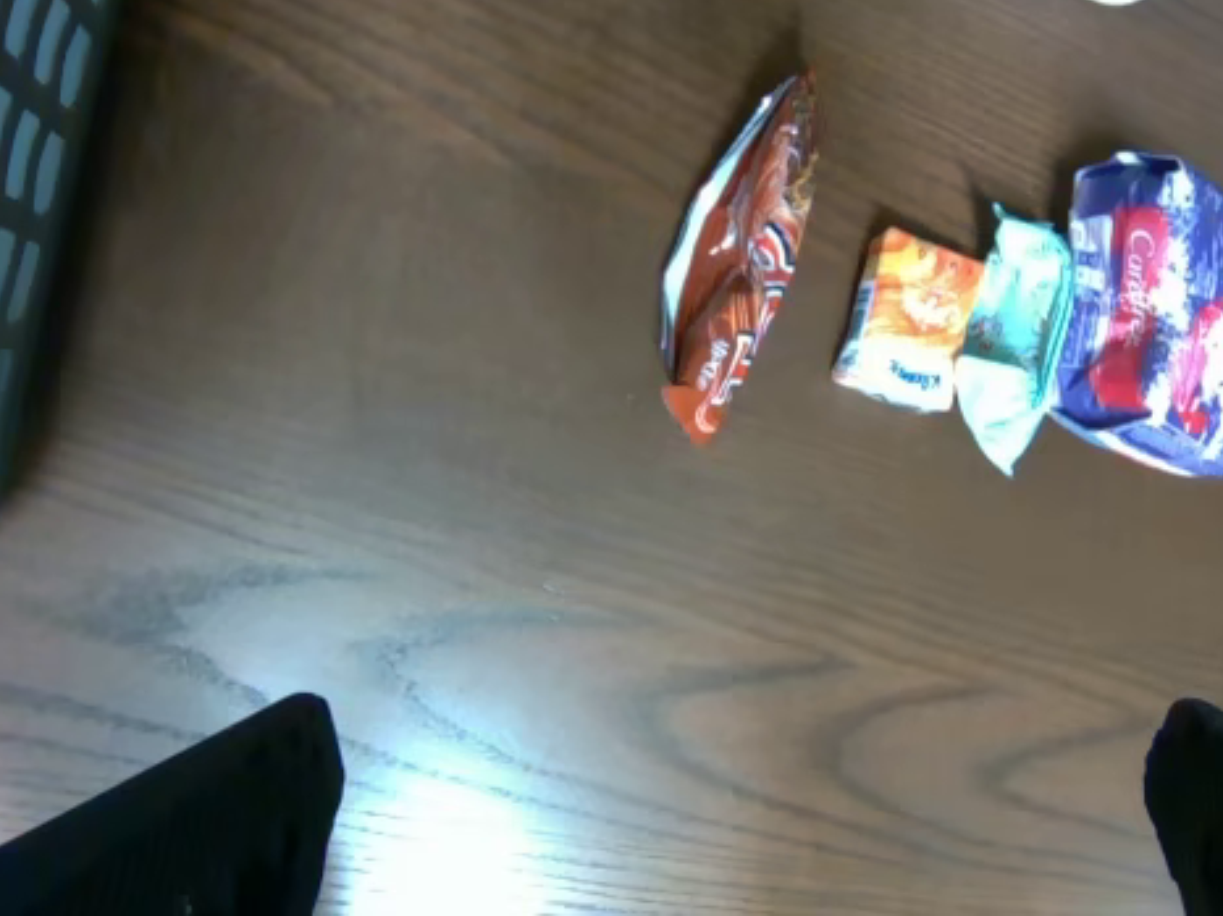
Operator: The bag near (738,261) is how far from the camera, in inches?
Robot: 14.8
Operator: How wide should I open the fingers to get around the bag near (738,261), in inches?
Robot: 2.2
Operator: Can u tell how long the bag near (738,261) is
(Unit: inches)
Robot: 6.5
